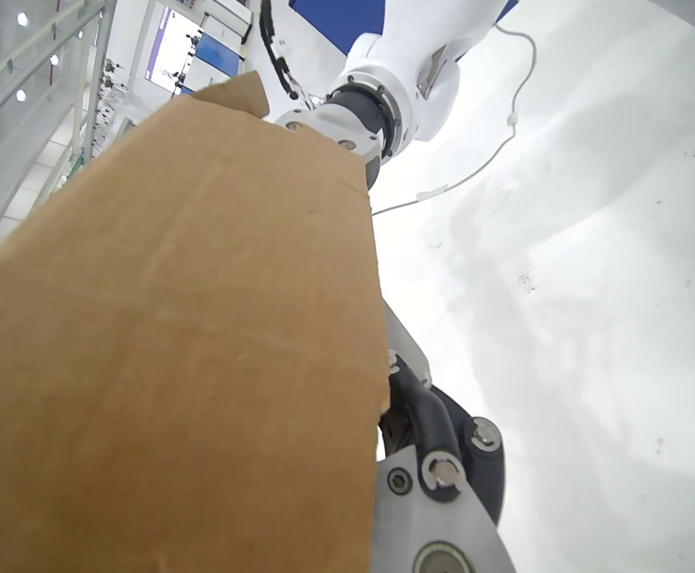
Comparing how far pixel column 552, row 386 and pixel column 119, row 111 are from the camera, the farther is pixel column 119, row 111.
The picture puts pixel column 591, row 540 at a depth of 21 cm.
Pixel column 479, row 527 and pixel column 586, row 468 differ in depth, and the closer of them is pixel column 479, row 527.
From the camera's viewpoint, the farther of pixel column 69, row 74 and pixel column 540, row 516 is pixel column 69, row 74.
